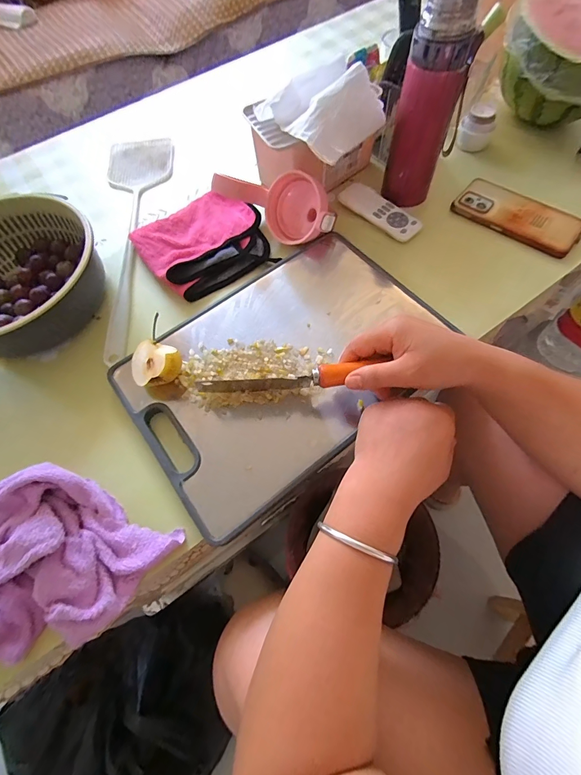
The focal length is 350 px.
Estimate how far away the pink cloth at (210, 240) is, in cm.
49.1
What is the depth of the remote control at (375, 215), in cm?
49.9
